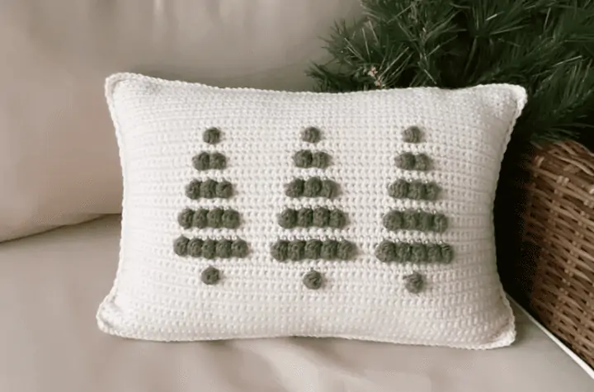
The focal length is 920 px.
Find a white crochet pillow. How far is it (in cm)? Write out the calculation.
Location: (308, 212)
Endpoints: (124, 209), (490, 219)
Span in the image = sqrt((490 - 124)^2 + (219 - 209)^2) = 366 px
Physical span: about 42.0 cm
Distance from the camera = focal length * physical span / span in the image = 920 * 42.0 / 366 = 105.6 cm
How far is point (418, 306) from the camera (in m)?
1.048
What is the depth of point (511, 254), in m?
1.215
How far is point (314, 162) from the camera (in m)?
1.055
